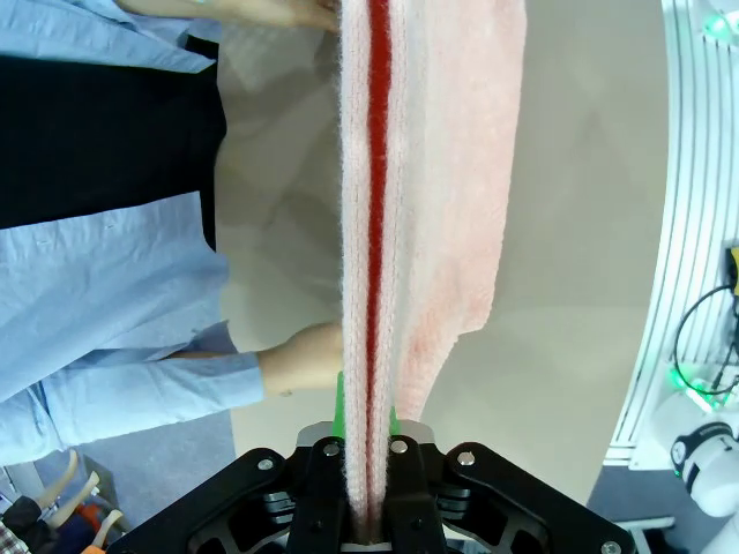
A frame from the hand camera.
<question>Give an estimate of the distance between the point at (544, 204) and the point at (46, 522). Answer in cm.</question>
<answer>285.3 cm.</answer>
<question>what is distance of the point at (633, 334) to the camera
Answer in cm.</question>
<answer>47.7 cm.</answer>
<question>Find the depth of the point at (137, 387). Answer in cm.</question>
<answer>37.3 cm.</answer>
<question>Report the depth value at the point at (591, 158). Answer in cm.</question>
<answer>43.7 cm.</answer>
